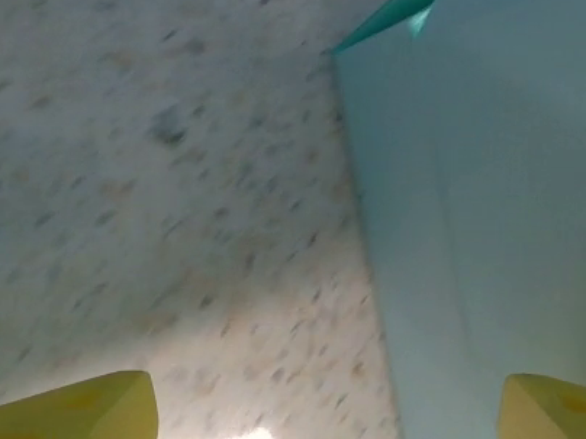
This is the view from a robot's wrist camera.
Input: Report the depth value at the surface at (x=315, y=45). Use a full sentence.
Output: The camera is separated from the surface at (x=315, y=45) by 141 mm.
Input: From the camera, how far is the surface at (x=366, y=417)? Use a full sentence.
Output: The z-distance from the camera to the surface at (x=366, y=417) is 153 mm.
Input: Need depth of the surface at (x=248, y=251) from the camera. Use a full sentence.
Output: In this image, the depth of the surface at (x=248, y=251) is roughly 137 mm.
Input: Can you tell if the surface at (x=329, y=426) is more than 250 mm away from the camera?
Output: No
